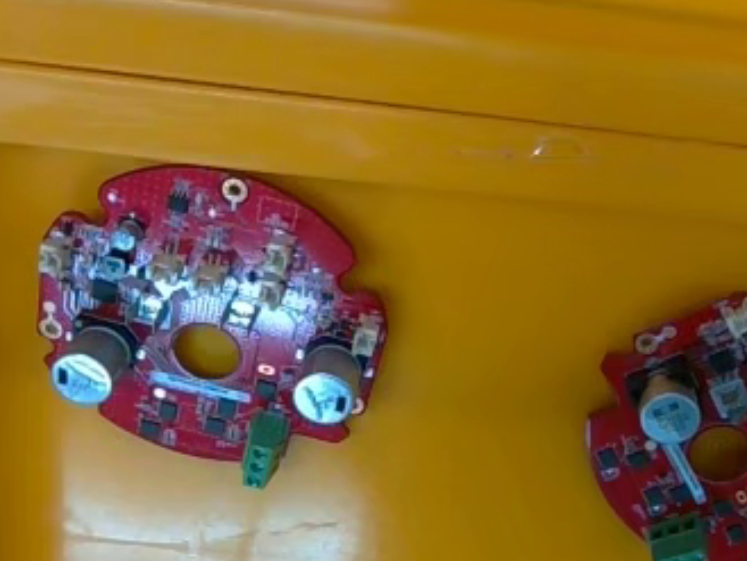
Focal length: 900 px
The silver cylinder located at 89,369 — how wide is it in reality?
=> 15 millimetres
If you stretched a string from the green connector block located at 269,439 straight to the silver cylinder located at 89,369, how long would it be?
=> 51 millimetres
How long does the silver cylinder located at 89,369 measure from end to end?
=> 21 millimetres
